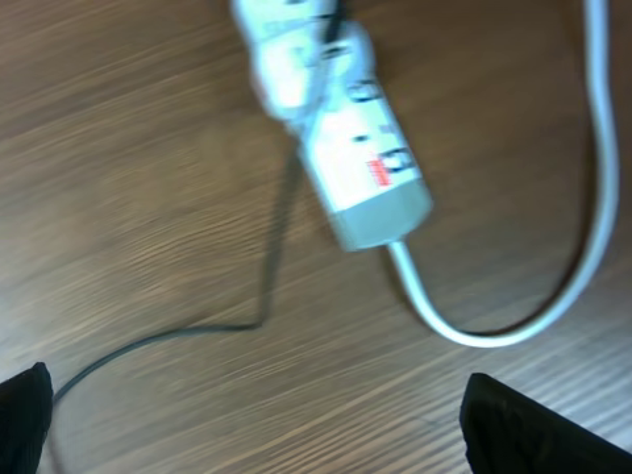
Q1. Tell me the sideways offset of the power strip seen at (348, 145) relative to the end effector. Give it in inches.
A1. Just about 2.3 in right.

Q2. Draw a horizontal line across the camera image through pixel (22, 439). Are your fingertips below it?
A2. No.

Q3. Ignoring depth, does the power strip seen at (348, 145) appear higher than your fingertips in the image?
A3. Yes.

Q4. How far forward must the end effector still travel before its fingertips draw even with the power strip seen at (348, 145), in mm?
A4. Estimated 217 mm.

